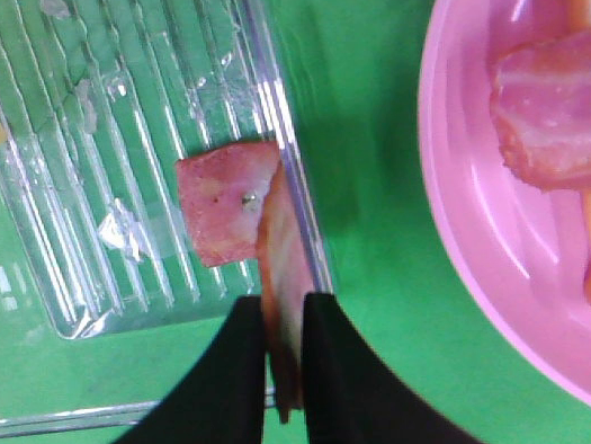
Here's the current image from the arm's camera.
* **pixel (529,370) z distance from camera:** 20.5 centimeters
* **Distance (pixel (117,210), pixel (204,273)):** 4.1 centimeters
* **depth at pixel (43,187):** 21.1 centimeters
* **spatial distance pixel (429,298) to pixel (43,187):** 15.0 centimeters
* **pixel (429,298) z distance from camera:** 20.2 centimeters
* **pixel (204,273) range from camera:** 21.2 centimeters
